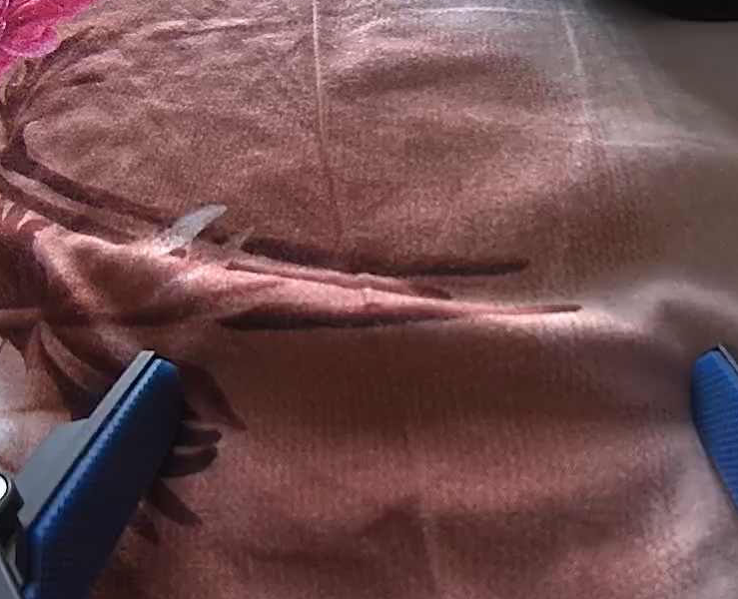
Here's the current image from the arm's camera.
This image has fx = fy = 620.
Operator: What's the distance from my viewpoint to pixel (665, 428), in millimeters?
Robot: 100
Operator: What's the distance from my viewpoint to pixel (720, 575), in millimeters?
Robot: 87
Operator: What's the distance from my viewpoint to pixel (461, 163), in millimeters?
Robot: 131
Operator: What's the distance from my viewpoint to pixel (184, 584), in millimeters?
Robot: 98
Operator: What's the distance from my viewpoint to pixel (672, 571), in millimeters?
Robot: 89
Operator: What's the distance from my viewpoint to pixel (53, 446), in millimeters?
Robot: 87
